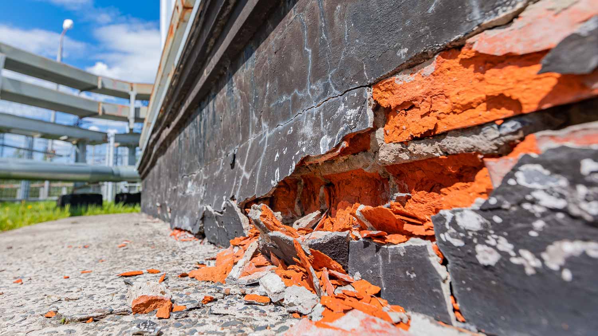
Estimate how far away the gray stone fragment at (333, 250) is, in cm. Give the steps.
Endpoints: (304, 243), (349, 243)
Real span ≈ 5.5 cm
Span in the image = 349 - 304 = 45 px
Focal length ≈ 280 px
Depth = focal length * real span / span in the image = 280 * 5.5 / 45 = 34.2 cm
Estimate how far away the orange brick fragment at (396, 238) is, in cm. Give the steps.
Endpoints: (384, 239), (408, 239)
Real span ≈ 2.4 cm
Span in the image = 408 - 384 = 24 px
Depth = focal length * real span / span in the image = 280 * 2.4 / 24 = 28.0 cm
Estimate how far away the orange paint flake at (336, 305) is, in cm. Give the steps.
Endpoints: (320, 300), (352, 308)
Real span ≈ 3.2 cm
Span in the image = sqrt((352 - 320)^2 + (308 - 300)^2) = 33 px
Depth = focal length * real span / span in the image = 280 * 3.2 / 33 = 27.2 cm
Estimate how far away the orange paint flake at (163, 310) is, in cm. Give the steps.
Endpoints: (167, 300), (167, 318)
Real span ≈ 2.1 cm
Span in the image = 318 - 300 = 18 px
Depth = focal length * real span / span in the image = 280 * 2.1 / 18 = 32.7 cm
